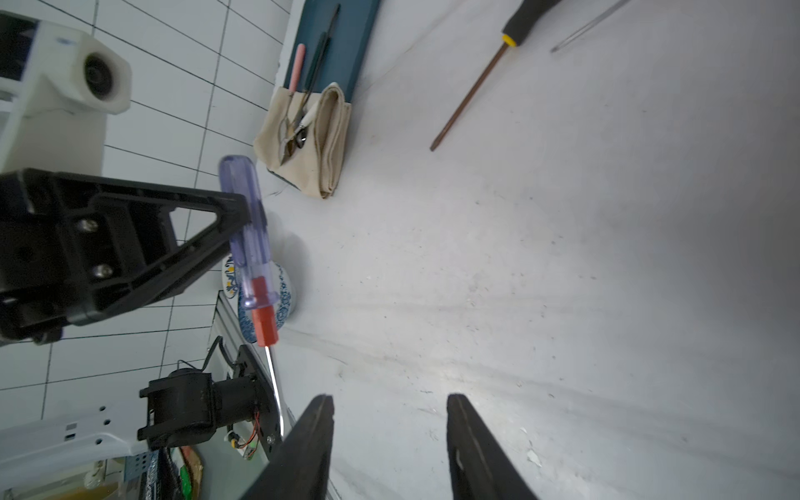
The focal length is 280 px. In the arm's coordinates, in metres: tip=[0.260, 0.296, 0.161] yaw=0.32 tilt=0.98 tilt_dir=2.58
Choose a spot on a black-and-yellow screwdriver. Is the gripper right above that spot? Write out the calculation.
Black-and-yellow screwdriver: pixel (521, 28)
Going straight down, the gripper lands at: (532, 366)
Offset right in the picture ~ 0.024 m (as if seen from straight overhead; perspective puts the point's pixel left of the landing spot)
Offset up in the picture ~ 0.232 m
Picture right, in the arm's axes = (cos(yaw), sin(yaw)) = (cos(0.32), sin(0.32)) = (0.949, 0.315)
Picture up, in the arm's axes = (-sin(yaw), cos(yaw)) = (-0.315, 0.949)
Move = offset right * picture right + offset up * picture up = 0.024 * (0.949, 0.315) + 0.232 * (-0.315, 0.949) = (-0.050, 0.228) m
Goal = tip + move = (0.260, 0.296) + (-0.050, 0.228) = (0.210, 0.524) m
Distance to move = sqrt((-0.050)**2 + 0.228**2) = 0.233 m
Lined up (within 0.02 m)? 0.233 >= 0.02, so no
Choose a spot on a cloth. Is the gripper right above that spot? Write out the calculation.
Cloth: pixel (312, 169)
Going straight down, the gripper lands at: (532, 366)
Offset right in the picture ~ -0.267 m
Offset up in the picture ~ 0.228 m
Picture right, in the arm's axes = (cos(yaw), sin(yaw)) = (cos(0.32), sin(0.32)) = (0.949, 0.315)
Picture up, in the arm's axes = (-sin(yaw), cos(yaw)) = (-0.315, 0.949)
Move = offset right * picture right + offset up * picture up = -0.267 * (0.949, 0.315) + 0.228 * (-0.315, 0.949) = (-0.325, 0.132) m
Goal = tip + move = (0.260, 0.296) + (-0.325, 0.132) = (-0.065, 0.428) m
Distance to move = sqrt((-0.325)**2 + 0.132**2) = 0.351 m
Lined up (within 0.02 m)? 0.351 >= 0.02, so no
